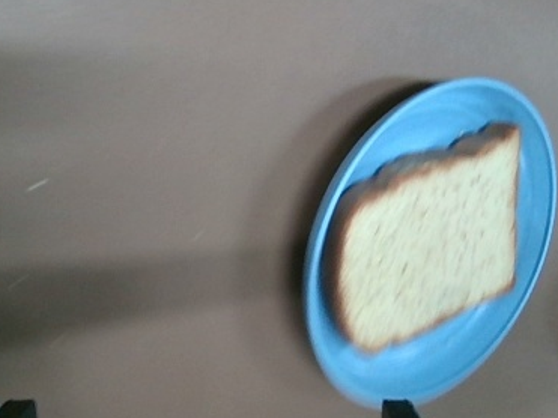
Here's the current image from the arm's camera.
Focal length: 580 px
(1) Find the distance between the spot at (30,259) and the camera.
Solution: Roughly 9.2 inches.
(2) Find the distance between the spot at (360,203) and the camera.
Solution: Roughly 11.9 inches.
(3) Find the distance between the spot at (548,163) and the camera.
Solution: Roughly 14.9 inches.
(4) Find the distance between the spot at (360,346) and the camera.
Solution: Roughly 13.2 inches.
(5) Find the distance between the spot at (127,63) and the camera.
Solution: Roughly 9.2 inches.
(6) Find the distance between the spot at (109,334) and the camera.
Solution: Roughly 10.4 inches.
